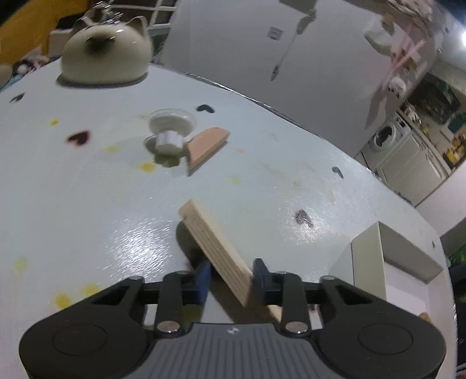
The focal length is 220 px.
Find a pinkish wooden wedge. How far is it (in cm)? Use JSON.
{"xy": [205, 146], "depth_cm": 24.5}
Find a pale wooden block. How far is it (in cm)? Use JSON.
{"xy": [213, 242], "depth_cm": 15.0}
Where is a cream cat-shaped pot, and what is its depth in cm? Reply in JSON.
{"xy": [106, 55], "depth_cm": 23.0}
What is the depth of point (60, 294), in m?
0.118
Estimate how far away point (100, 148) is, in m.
0.206
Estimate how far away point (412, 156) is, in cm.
166.7
